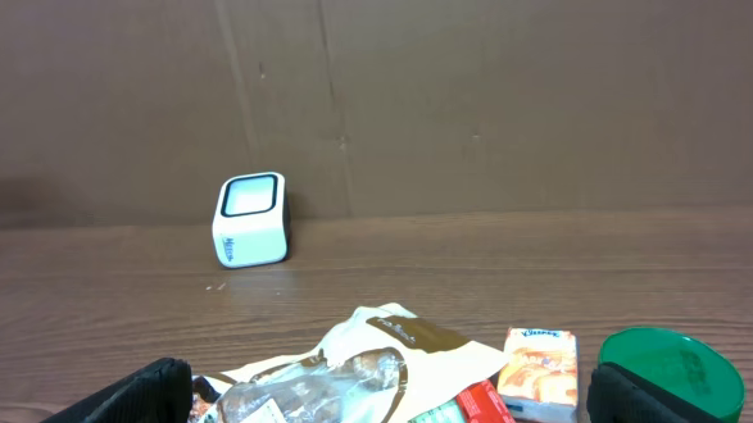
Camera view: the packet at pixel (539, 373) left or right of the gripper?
Right.
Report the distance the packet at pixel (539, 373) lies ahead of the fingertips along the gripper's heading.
155 millimetres.
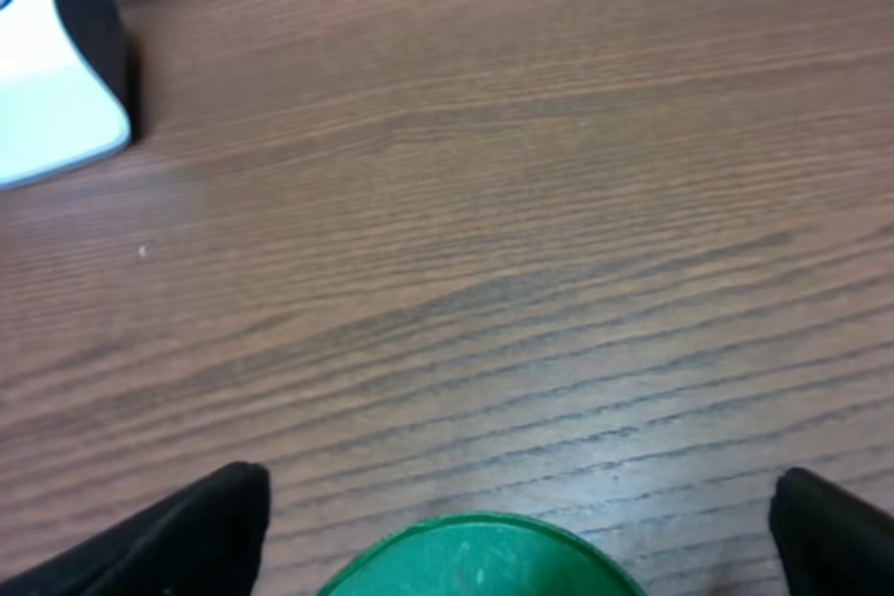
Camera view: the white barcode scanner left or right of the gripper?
Left.
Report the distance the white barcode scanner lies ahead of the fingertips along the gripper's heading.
184 millimetres.
